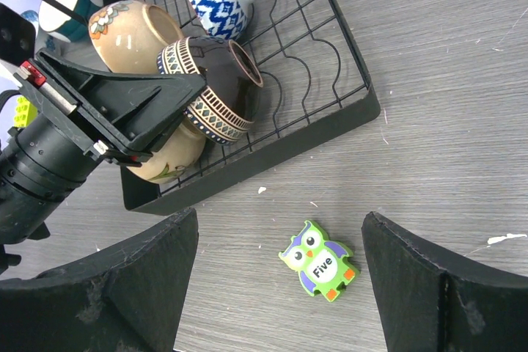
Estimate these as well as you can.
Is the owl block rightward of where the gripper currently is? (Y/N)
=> Y.
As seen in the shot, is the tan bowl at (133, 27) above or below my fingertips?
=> Above.
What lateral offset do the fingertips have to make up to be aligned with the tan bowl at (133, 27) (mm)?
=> Left 165 mm.
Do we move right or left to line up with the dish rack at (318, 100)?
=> Right.
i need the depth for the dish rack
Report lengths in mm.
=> 341 mm.
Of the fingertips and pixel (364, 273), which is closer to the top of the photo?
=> The fingertips.
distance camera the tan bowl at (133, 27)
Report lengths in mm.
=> 347 mm.
